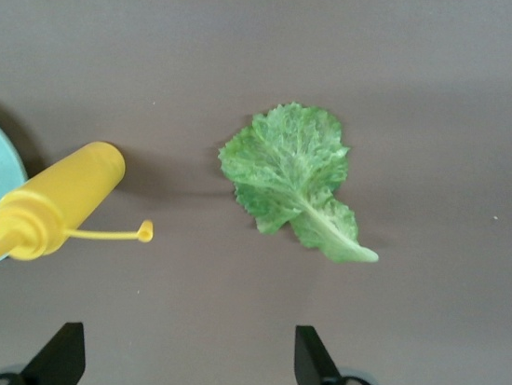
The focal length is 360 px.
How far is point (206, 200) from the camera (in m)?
0.368
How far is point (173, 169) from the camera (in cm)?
35.7
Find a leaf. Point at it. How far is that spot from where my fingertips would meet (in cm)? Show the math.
Where the fingertips would meet: pixel (192, 333), depth ≈ 16.4 cm
Leaf: pixel (294, 177), depth ≈ 32.8 cm
Ahead = object depth − fingertip depth = 32.8 − 16.4 = 16.4 cm
Right of the fingertips ≈ 8.2 cm
Down from the fingertips ≈ -8.2 cm
Straight-line distance = √(ahead² + right² + down²) = √(16.4² + 8.2² + (-8.2)²) = 20.1 cm
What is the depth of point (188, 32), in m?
0.306
